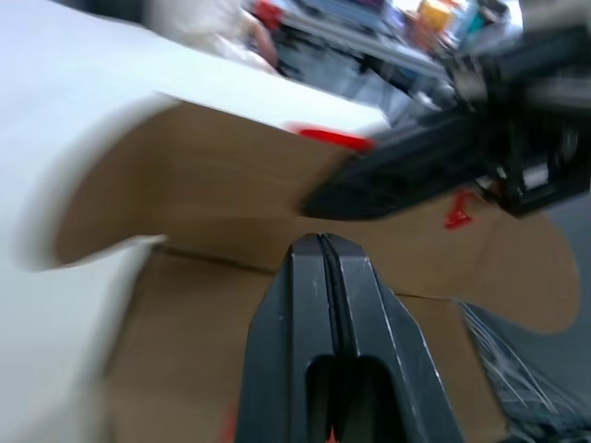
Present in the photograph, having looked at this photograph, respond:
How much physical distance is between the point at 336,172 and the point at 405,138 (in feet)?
0.094

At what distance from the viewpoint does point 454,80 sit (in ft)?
0.442

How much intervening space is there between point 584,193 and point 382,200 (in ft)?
0.245

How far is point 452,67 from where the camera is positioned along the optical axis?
0.446 ft

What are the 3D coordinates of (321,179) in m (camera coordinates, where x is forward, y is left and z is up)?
(0.145, -0.011, 0.017)

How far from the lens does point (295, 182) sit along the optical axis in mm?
144

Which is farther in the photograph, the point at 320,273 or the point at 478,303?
the point at 478,303

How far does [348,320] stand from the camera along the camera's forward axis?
6.2cm

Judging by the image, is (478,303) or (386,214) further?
(478,303)

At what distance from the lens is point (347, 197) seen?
14.4 cm

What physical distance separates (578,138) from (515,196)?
0.027 m

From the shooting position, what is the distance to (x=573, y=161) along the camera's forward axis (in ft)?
0.427

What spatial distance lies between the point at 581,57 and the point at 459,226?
3.35 inches

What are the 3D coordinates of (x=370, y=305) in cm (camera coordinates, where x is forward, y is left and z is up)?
(6.5, -1.4, -1.5)

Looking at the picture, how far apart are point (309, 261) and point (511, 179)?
102mm

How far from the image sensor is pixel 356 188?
0.140 metres

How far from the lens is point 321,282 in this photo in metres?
0.068

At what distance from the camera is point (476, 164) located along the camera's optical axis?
0.134 metres

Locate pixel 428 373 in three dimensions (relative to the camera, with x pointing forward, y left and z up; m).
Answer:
(0.058, -0.021, -0.024)

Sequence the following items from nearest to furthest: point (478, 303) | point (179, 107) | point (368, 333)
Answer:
1. point (368, 333)
2. point (179, 107)
3. point (478, 303)

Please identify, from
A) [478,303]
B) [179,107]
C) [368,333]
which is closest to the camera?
[368,333]

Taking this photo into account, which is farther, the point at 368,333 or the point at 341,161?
the point at 341,161

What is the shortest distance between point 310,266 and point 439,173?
8.6 centimetres
